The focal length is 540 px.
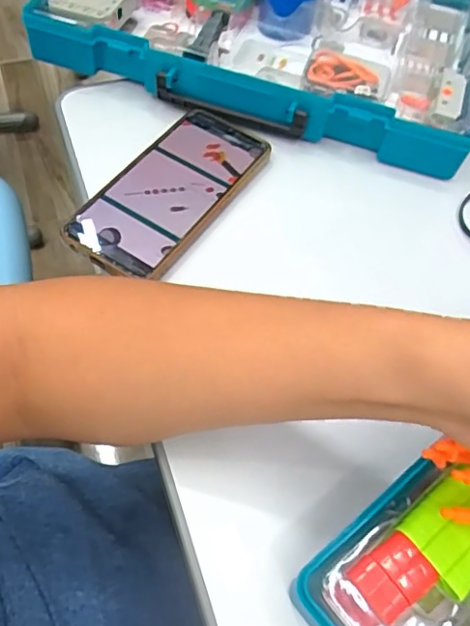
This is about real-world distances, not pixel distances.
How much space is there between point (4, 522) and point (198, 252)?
24.2cm

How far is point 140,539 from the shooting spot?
1.296ft

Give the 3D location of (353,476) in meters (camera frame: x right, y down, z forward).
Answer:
(0.063, 0.088, 0.295)

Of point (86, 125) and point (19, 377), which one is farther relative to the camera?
point (86, 125)

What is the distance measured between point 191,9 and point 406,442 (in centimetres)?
38.7

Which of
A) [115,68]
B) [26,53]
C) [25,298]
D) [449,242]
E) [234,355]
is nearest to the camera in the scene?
[234,355]

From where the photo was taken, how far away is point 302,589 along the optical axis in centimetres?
23.4

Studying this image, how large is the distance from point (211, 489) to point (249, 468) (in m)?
0.024

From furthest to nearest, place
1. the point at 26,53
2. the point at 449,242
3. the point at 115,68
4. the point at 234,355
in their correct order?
the point at 26,53 → the point at 115,68 → the point at 449,242 → the point at 234,355

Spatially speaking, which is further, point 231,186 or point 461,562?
point 231,186

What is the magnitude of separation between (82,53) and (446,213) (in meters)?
0.300

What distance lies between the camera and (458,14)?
1.670 feet

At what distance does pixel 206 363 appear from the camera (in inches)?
9.40

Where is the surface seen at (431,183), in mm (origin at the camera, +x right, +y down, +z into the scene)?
(145, -96, 410)

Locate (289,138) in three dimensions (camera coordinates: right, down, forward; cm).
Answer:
(4.1, -13.4, 41.7)

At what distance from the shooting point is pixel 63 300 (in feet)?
0.895

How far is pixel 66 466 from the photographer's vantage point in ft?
1.493

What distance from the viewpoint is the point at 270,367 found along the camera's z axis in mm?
230

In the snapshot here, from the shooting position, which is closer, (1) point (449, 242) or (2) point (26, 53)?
(1) point (449, 242)

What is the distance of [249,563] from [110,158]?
350mm

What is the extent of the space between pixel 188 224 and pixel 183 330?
13.5 centimetres

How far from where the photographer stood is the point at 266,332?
0.231m

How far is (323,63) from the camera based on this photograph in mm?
407
